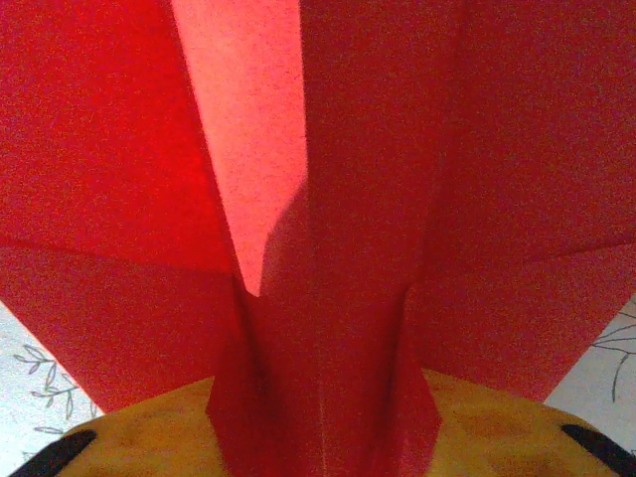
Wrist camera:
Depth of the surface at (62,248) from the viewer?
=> 72 millimetres
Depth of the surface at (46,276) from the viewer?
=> 73 millimetres
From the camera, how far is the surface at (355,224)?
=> 66 millimetres
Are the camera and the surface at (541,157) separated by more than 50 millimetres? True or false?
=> true
